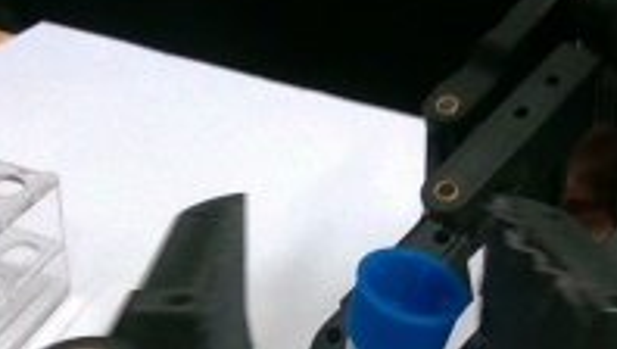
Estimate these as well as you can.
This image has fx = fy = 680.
I want the one farther from the camera, pixel x=344, y=110 or pixel x=534, y=98. pixel x=344, y=110
For this image, determine the depth of pixel x=584, y=191. A rough figure will do. approx. 174 mm
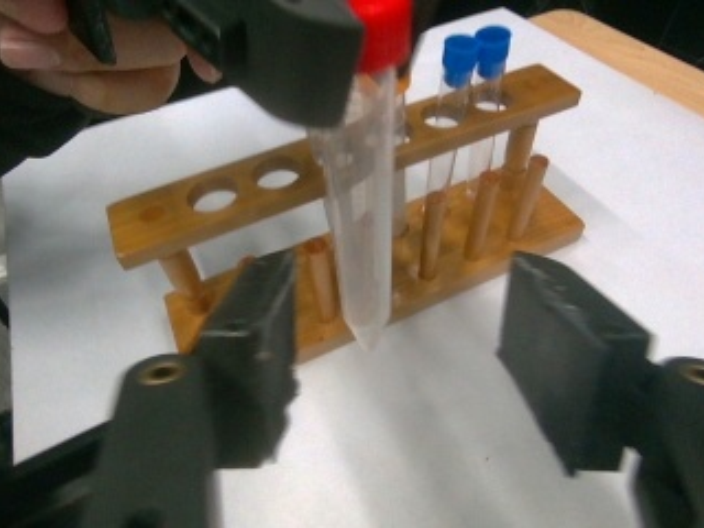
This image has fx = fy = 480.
I want the one farther from the camera, pixel x=40, y=353 or pixel x=93, y=192. pixel x=93, y=192
For this image, determine the depth of pixel x=397, y=282. A rough figure will do. approx. 262 mm
